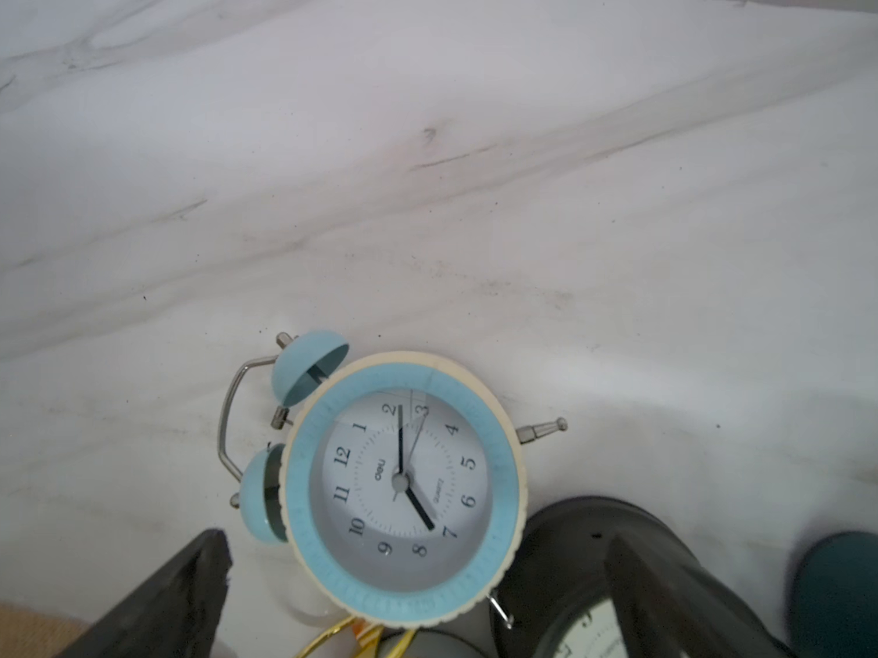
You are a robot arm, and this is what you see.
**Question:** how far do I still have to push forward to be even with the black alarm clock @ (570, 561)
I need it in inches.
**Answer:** About 1.0 inches

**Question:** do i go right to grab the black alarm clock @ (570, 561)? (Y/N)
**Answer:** Y

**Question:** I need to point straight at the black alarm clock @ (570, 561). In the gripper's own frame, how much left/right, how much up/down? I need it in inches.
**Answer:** Right 2.1 inches; down 1.4 inches

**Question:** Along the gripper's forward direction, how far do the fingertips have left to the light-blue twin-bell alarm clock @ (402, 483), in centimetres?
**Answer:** About 2.8 centimetres

